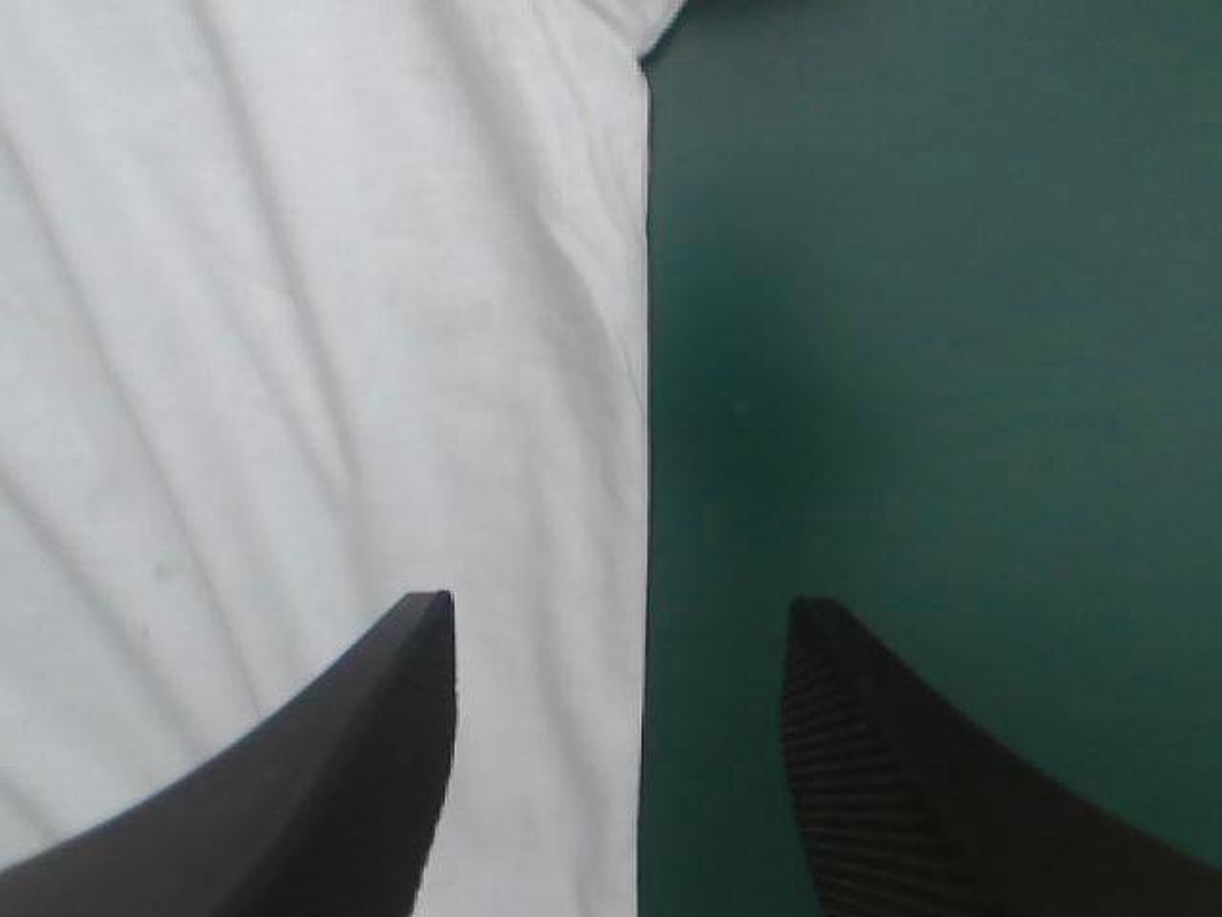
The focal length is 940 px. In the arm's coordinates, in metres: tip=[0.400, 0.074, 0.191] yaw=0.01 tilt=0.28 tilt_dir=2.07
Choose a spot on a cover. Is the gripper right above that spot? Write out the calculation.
Cover: at (421, 383)
Going straight down, the gripper lands at: (672, 497)
Offset right in the image ~ -0.059 m
Offset up in the image ~ 0.027 m
Image right, in the arm's axes = (cos(yaw), sin(yaw)) = (cos(0.01), sin(0.01)) = (1.000, 0.010)
Image up, in the arm's axes = (-sin(yaw), cos(yaw)) = (-0.010, 1.000)
Move = offset right * image right + offset up * image up = -0.059 * (1.000, 0.010) + 0.027 * (-0.010, 1.000) = (-0.059, 0.026) m
Target = tip + move = (0.400, 0.074) + (-0.059, 0.026) = (0.341, 0.100) m
Distance to move = sqrt((-0.059)**2 + 0.026**2) = 0.064 m
Lined up (within 0.02 m)? 0.064 >= 0.02, so no
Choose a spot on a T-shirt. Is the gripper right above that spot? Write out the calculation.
T-shirt: at (289, 344)
Going straight down, the gripper lands at: (672, 497)
Offset right in the image ~ -0.090 m
Offset up in the image ~ 0.035 m
Image right, in the arm's axes = (cos(yaw), sin(yaw)) = (cos(0.01), sin(0.01)) = (1.000, 0.010)
Image up, in the arm's axes = (-sin(yaw), cos(yaw)) = (-0.010, 1.000)
Move = offset right * image right + offset up * image up = -0.090 * (1.000, 0.010) + 0.035 * (-0.010, 1.000) = (-0.090, 0.034) m
Target = tip + move = (0.400, 0.074) + (-0.090, 0.034) = (0.310, 0.108) m
Distance to move = sqrt((-0.090)**2 + 0.034**2) = 0.096 m
Lined up (within 0.02 m)? 0.096 >= 0.02, so no
